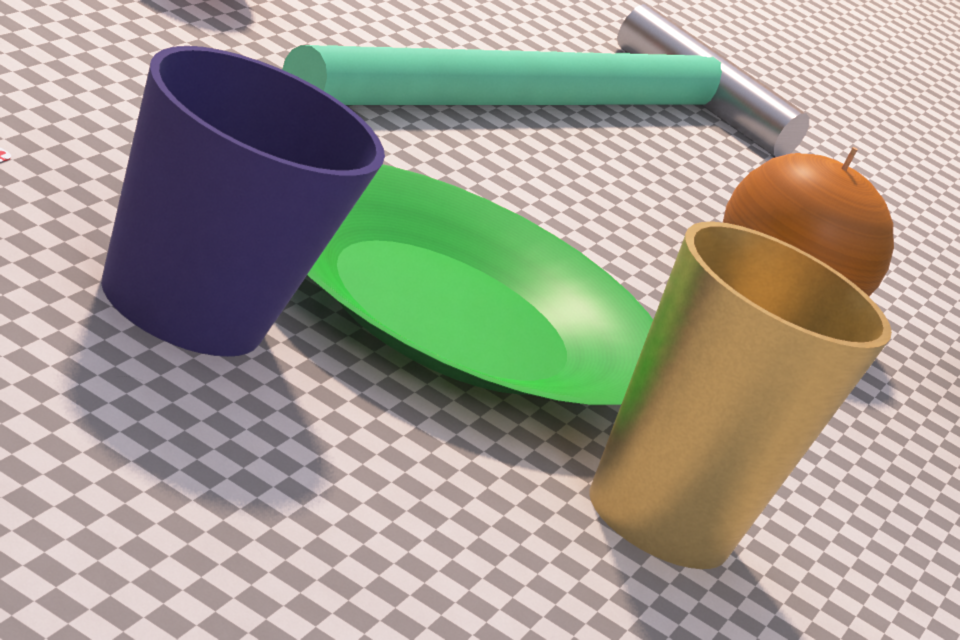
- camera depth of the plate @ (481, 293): 94.5 cm
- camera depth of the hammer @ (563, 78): 116.7 cm
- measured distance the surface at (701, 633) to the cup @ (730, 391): 7.7 cm
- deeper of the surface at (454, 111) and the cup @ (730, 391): the surface at (454, 111)
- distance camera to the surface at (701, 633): 79.3 cm
